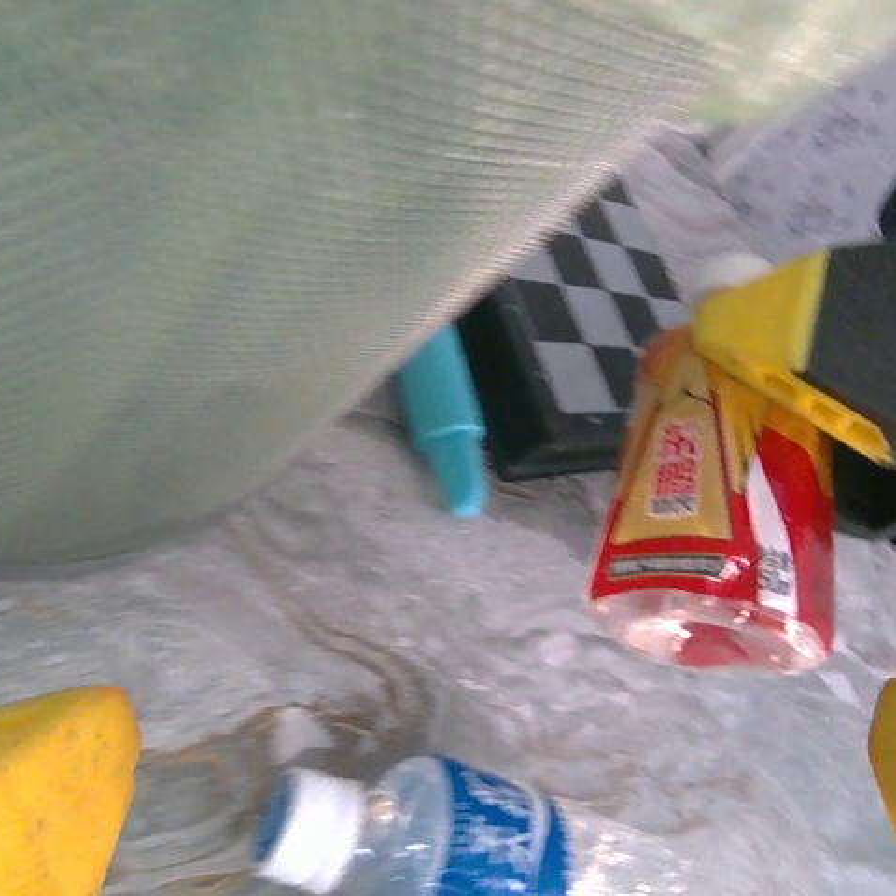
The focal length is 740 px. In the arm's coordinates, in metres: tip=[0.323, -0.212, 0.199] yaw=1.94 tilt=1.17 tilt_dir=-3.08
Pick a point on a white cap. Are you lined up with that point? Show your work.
White cap: pixel (312, 826)
Where the gripper would land, going straight down: (142, 859)
Gap right in the image ~ 0.033 m
Gap up in the image ~ 0.008 m
Image right, in the arm's axes = (cos(yaw), sin(yaw)) = (cos(1.94), sin(1.94)) = (-0.361, 0.933)
Image up, in the arm's axes = (-sin(yaw), cos(yaw)) = (-0.933, -0.361)
Move = gap right * image right + gap up * image up = 0.033 * (-0.361, 0.933) + 0.008 * (-0.933, -0.361) = (-0.019, 0.028) m
Goal = tip + move = (0.323, -0.212) + (-0.019, 0.028) = (0.304, -0.184) m
Length of the move = sqrt((-0.019)**2 + 0.028**2) = 0.034 m
Lined up (within 0.02 m)? 0.034 >= 0.02, so no
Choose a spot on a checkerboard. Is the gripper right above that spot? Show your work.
Checkerboard: pixel (557, 336)
Where the gripper would land, going straight down: (142, 859)
Gap right in the image ~ 0.131 m
Gap up in the image ~ 0.247 m
Image right, in the arm's axes = (cos(yaw), sin(yaw)) = (cos(1.94), sin(1.94)) = (-0.361, 0.933)
Image up, in the arm's axes = (-sin(yaw), cos(yaw)) = (-0.933, -0.361)
Move = gap right * image right + gap up * image up = 0.131 * (-0.361, 0.933) + 0.247 * (-0.933, -0.361) = (-0.278, 0.033) m
Goal = tip + move = (0.323, -0.212) + (-0.278, 0.033) = (0.045, -0.179) m
Length of the move = sqrt((-0.278)**2 + 0.033**2) = 0.280 m
Lined up (within 0.02 m)? 0.280 >= 0.02, so no
